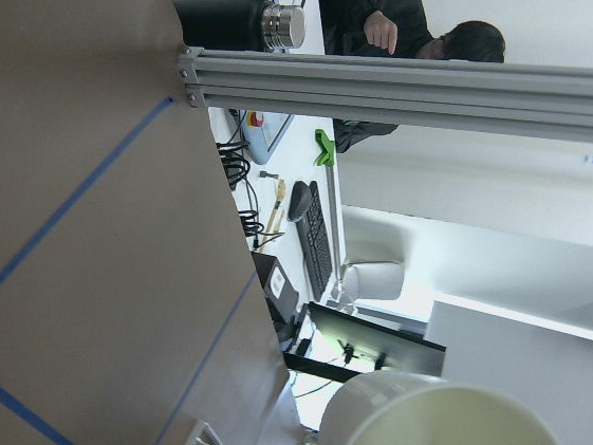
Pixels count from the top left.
Q1. distance the point at x=48, y=171 and the point at x=150, y=385
A) 17.3 cm
B) 33.4 cm
A1. B) 33.4 cm

Q2. The point at x=428, y=346 is less than 200 cm from camera, true?
A) Yes
B) No
A2. A) Yes

Q3. Is it the case that the point at x=42, y=316 is closer to the camera than the point at x=553, y=31?
A) Yes
B) No
A3. A) Yes

Q4. How far is the point at x=428, y=346 located from the point at x=553, y=31?
A) 279.4 cm
B) 418.4 cm
C) 626.7 cm
D) 186.5 cm
A4. D) 186.5 cm

Q5. Roughly how far is the point at x=585, y=30 from the point at x=2, y=94 in the actual scene?
A) 458.2 cm
B) 245.7 cm
A5. B) 245.7 cm

Q6. Estimate the camera's range to the point at x=2, y=94.
A) 24.6 cm
B) 10.0 cm
C) 15.6 cm
D) 38.6 cm
A6. D) 38.6 cm

Q7. What depth does the camera see the point at x=585, y=30 at?
A) 108.1 cm
B) 218.5 cm
A7. B) 218.5 cm

Q8. I'd like the distance from the camera to the point at x=150, y=385.
A) 64.3 cm
B) 103.9 cm
A8. A) 64.3 cm

